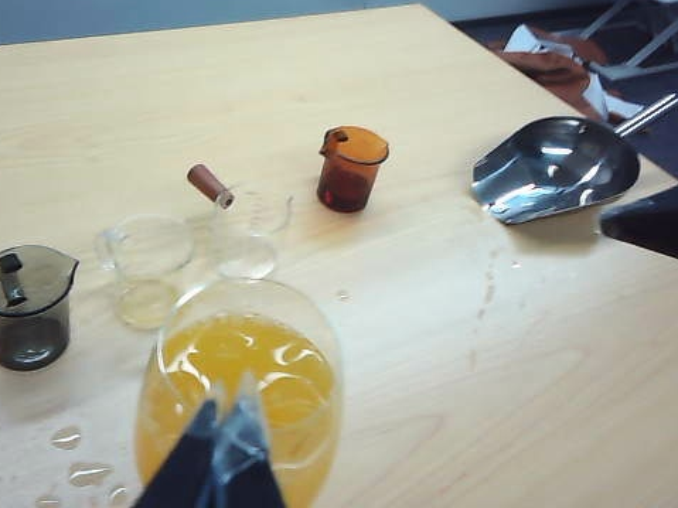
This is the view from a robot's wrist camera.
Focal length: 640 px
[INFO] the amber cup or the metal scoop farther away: the metal scoop
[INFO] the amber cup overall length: 81 mm
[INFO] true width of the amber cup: 49 mm
